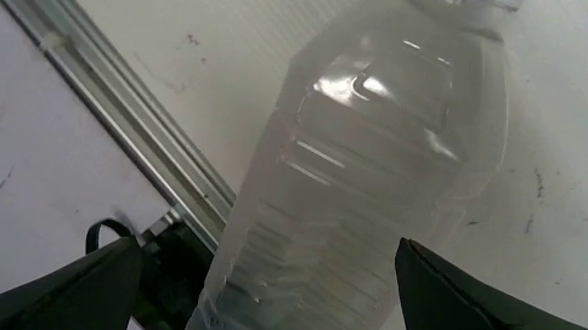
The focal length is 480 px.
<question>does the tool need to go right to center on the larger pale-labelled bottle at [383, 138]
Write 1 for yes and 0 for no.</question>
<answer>1</answer>
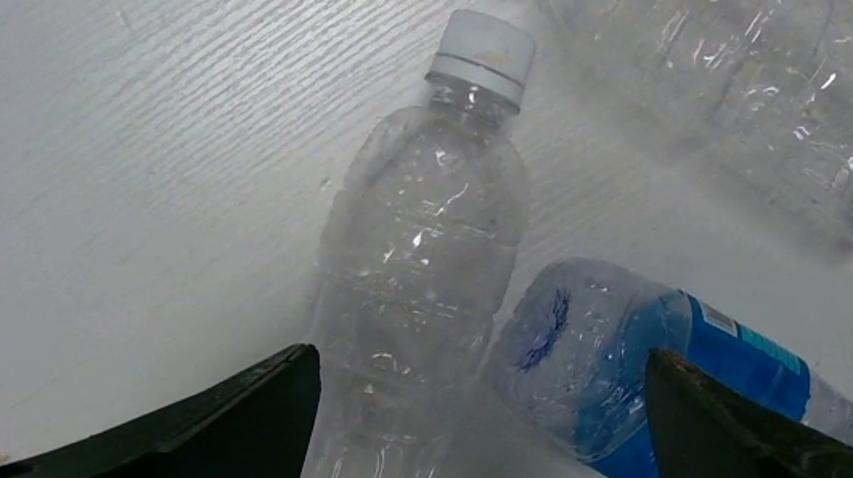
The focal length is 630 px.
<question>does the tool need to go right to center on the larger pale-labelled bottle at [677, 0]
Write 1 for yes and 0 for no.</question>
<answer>1</answer>
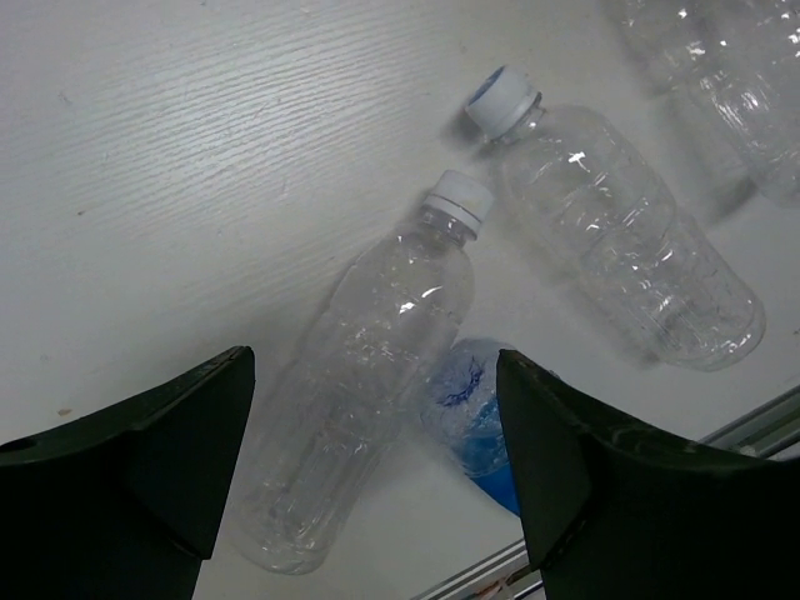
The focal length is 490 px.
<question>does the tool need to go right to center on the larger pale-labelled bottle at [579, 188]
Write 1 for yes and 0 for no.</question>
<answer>1</answer>
